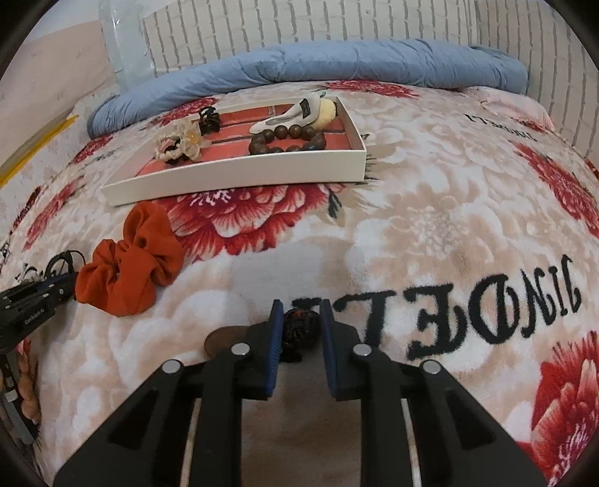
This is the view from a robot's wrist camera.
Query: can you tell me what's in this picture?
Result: a gripper is reaching over a bed with a flowery sheet, where there's an orange scrunchie and a shallow white tray holding brown beads and other small accessories.
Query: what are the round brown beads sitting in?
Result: a shallow white tray
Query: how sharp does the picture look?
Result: a bit soft and grainy
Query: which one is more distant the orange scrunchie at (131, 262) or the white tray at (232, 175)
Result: white tray
